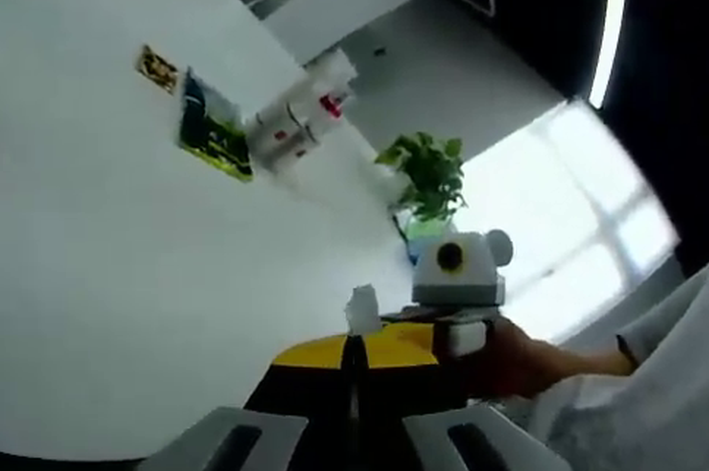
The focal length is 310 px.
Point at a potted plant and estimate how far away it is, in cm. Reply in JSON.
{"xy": [428, 161], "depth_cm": 112.9}
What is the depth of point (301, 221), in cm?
45.2
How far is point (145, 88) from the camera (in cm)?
27.1
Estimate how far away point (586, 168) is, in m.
2.04
